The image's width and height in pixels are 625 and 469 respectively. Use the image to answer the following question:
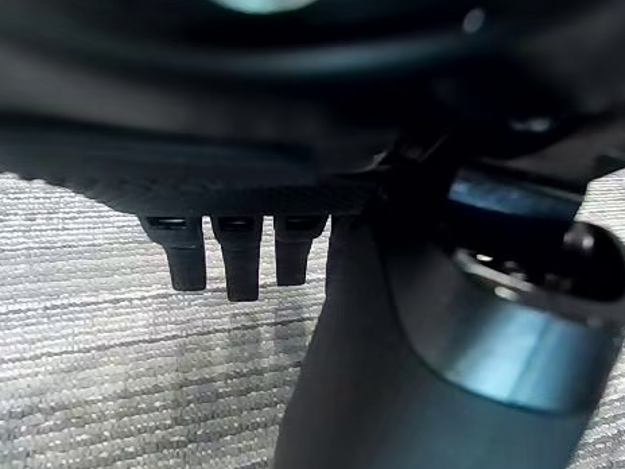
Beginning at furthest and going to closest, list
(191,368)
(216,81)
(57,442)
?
(191,368)
(57,442)
(216,81)

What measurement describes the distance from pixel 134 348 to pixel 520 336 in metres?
0.189

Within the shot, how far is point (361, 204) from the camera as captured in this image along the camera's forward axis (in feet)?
0.287

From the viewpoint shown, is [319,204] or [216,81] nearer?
[216,81]

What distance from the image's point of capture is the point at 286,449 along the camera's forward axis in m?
0.082

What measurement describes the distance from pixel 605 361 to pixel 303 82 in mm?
49

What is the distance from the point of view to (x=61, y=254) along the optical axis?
0.712 ft

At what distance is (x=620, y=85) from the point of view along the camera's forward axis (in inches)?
2.16

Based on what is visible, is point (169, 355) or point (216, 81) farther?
point (169, 355)

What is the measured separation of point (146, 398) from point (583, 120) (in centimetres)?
19.0

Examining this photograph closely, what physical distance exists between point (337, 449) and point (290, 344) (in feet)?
0.517

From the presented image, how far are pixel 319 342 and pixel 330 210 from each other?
0.030m

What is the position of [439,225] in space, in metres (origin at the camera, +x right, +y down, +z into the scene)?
(0.018, -0.001, 0.062)

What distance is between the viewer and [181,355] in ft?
0.649

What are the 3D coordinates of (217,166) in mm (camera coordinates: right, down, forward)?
(-14, -10, 60)

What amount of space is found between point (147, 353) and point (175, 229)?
10.1cm

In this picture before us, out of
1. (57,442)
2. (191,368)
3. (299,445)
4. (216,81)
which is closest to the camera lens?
(216,81)

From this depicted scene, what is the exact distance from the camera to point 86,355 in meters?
0.186

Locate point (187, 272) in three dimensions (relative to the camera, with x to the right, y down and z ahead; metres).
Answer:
(-0.051, 0.016, 0.163)

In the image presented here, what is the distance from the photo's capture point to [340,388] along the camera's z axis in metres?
0.066

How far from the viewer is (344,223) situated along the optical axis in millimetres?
96

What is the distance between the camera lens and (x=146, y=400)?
0.591 ft
